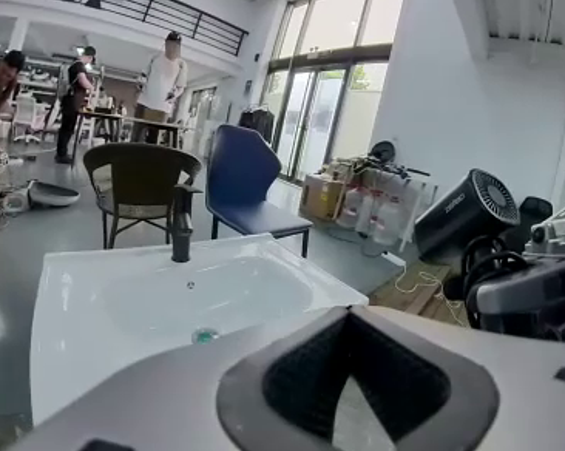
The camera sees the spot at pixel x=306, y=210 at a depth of 304 cm.
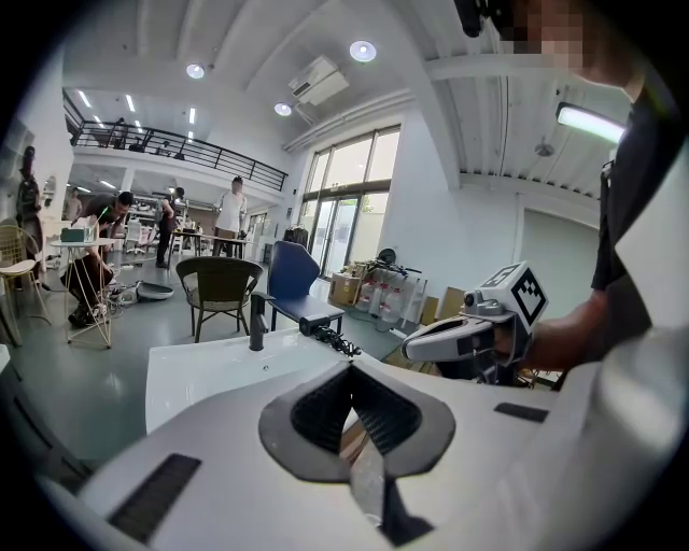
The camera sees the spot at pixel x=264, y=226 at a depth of 645 cm.
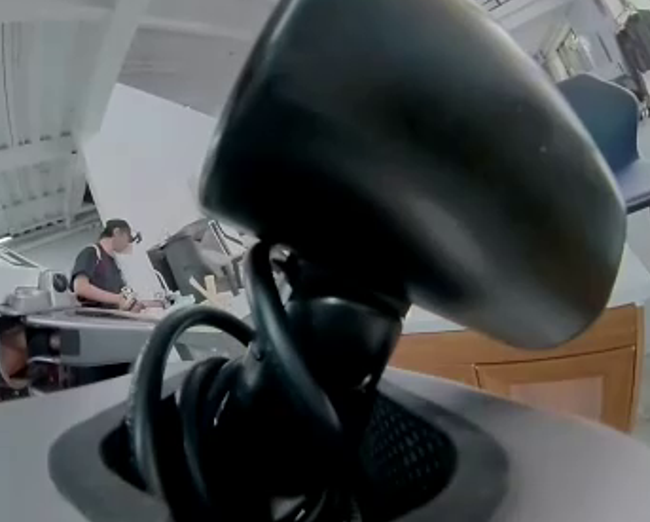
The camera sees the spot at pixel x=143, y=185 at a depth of 283 cm.
